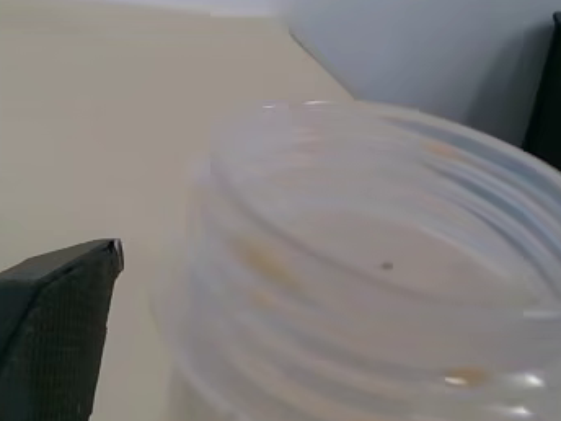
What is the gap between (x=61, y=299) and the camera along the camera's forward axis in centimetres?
7.8

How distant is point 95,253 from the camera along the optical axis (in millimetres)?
96

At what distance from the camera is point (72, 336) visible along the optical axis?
82 millimetres

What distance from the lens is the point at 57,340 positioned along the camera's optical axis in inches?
3.02

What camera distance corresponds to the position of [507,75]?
912 mm

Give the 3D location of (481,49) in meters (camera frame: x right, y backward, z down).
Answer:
(0.278, -0.883, -0.222)

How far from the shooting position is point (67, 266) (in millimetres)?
85

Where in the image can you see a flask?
(390, 377)

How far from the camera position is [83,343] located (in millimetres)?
87

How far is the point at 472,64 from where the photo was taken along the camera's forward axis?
0.891 m

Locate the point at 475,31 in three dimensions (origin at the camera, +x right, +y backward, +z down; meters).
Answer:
(0.265, -0.869, -0.242)
